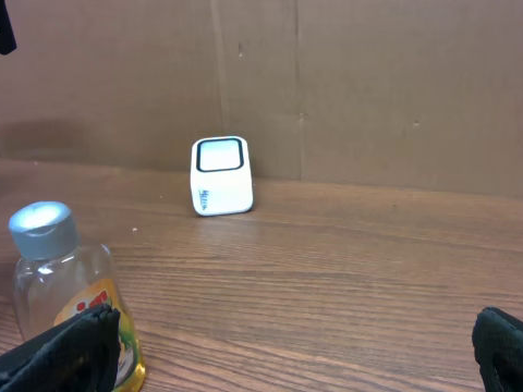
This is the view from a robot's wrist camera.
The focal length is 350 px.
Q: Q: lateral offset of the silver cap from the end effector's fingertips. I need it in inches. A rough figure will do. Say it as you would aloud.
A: six inches left
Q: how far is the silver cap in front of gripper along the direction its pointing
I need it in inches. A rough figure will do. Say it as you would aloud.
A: four inches
